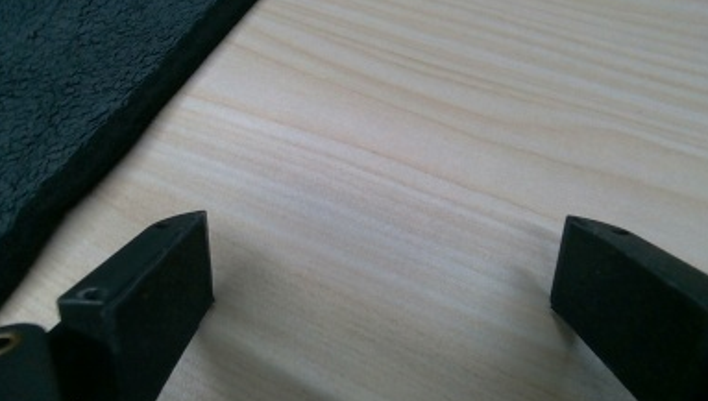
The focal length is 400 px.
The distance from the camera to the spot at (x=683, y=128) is 130 mm.
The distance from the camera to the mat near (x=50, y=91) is 123 mm.
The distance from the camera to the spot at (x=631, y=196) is 118 mm.
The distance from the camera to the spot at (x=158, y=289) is 64 mm.
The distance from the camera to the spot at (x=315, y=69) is 139 mm.
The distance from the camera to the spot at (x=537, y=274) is 106 mm.
